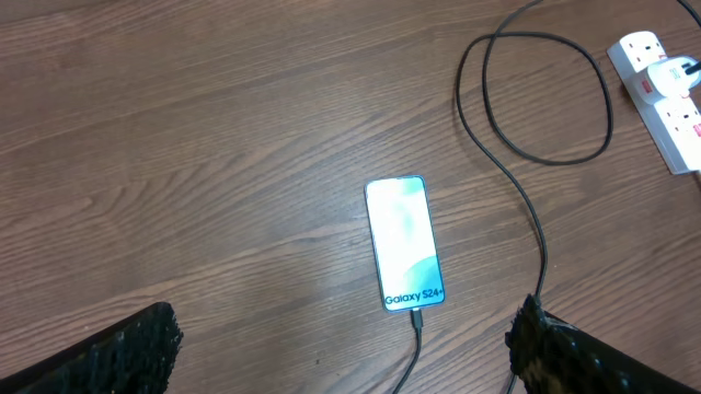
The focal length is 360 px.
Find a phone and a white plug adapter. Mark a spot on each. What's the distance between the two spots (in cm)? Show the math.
Phone: at (410, 275), depth ≈ 42.7 cm
White plug adapter: at (658, 82), depth ≈ 45.5 cm
Offset in the image plane ≈ 40.7 cm
Depth offset = 45.5 - 42.7 = 2.8 cm
Distance = √(offset in the image plane² + depth offset²) = √(40.7² + 2.8²) = 40.8 cm
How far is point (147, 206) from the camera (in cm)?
42.4
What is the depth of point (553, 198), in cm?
47.0
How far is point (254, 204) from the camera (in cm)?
43.5
